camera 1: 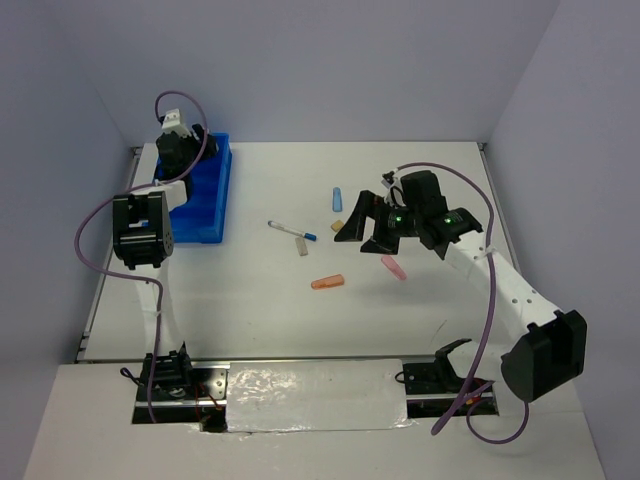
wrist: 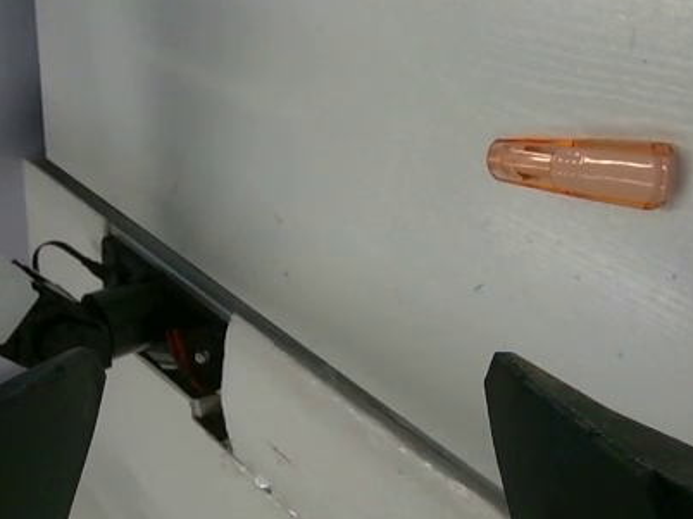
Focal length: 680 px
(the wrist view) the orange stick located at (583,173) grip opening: 2.5 cm.
